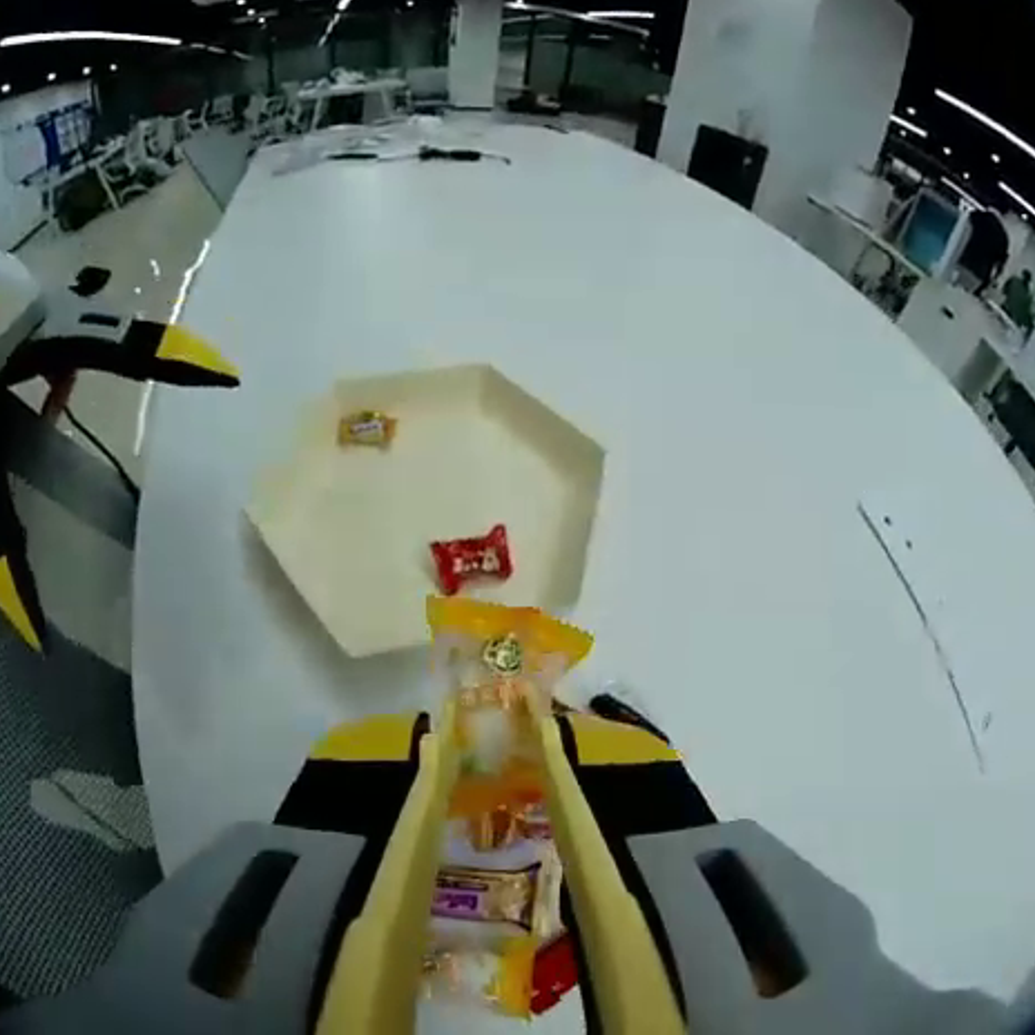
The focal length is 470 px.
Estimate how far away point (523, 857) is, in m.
0.18
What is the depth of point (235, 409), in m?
0.34
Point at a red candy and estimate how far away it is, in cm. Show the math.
Location: (474, 556)
Endpoints: (438, 569), (507, 551)
Apparent size = √((507 - 438)² + (569 - 551)²) = 71 px
Real size ≈ 4.0 cm
Depth = focal length × real size / apparent size = 470 × 4.0 / 71 = 26.5 cm
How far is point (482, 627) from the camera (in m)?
0.14
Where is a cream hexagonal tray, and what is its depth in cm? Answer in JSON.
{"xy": [478, 456], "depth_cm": 32.2}
